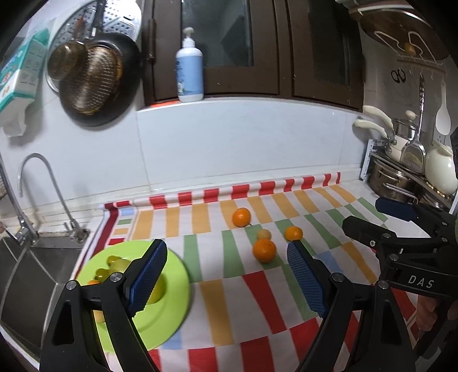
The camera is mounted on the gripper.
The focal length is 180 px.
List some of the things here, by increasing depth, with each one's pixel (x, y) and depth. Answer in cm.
green plate: [159, 321]; 18.0 cm
green grape: [101, 274]; 22.0 cm
orange fruit: [264, 250]; 27.0 cm
orange fruit: [292, 233]; 31.1 cm
orange fruit: [241, 217]; 35.0 cm

